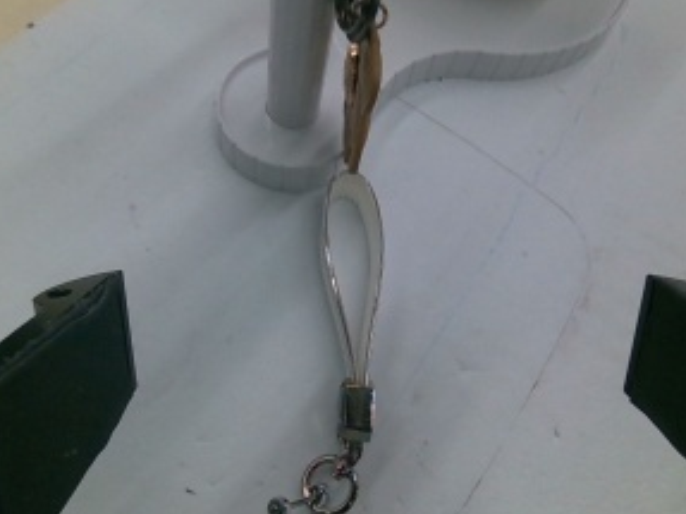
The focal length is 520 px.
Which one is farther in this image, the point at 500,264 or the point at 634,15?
the point at 634,15

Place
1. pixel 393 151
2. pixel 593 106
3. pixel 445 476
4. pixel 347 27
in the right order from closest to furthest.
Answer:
pixel 347 27 < pixel 445 476 < pixel 393 151 < pixel 593 106

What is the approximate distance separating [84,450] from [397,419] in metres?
0.112

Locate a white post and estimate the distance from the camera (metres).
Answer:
(297,44), 0.157 metres

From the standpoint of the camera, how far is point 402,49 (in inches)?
8.48

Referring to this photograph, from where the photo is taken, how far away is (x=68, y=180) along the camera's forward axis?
0.184m

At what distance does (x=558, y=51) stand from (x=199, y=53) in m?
0.154

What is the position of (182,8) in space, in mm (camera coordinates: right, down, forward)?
(-70, -108, 224)

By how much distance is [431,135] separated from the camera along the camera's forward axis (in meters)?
0.215

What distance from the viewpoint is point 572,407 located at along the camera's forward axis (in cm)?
17.8

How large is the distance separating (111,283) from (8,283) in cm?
10.5

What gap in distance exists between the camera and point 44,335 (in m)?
0.067

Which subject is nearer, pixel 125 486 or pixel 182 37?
pixel 125 486

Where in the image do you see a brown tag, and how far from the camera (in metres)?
(359, 84), 0.157 metres

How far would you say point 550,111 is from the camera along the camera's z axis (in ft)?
0.757

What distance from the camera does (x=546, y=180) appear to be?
215mm

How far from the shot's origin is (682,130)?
0.238 meters

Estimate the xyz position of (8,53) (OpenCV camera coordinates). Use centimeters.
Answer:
(-13.3, -8.1, 20.2)

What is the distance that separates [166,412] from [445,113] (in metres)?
0.159
